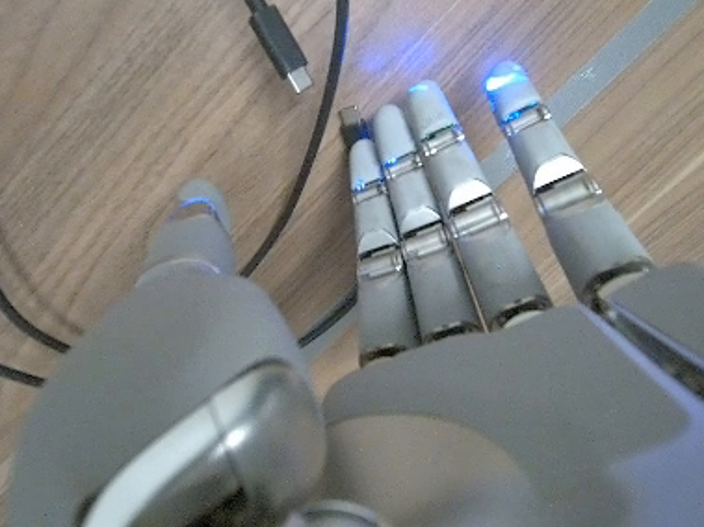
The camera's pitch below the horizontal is 55°.
